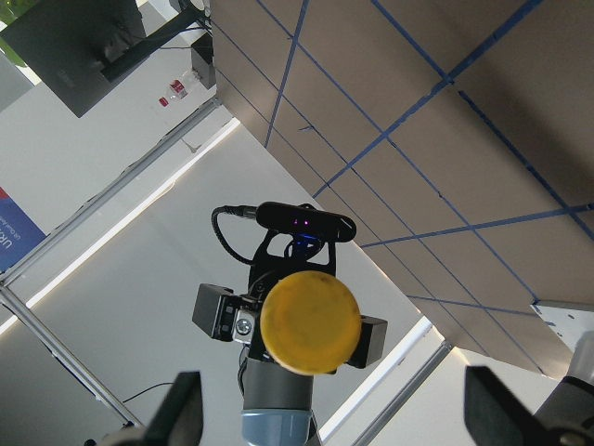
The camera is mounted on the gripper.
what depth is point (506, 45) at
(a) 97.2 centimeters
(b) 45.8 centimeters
b
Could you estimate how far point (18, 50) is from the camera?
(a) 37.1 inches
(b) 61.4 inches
a
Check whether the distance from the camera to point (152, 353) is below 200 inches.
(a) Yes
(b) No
a
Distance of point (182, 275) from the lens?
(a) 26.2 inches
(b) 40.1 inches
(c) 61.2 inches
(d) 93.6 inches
d
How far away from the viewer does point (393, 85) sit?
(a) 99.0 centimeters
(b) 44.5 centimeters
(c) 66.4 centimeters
c
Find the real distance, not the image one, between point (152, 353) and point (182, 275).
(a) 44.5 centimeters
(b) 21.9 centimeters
a
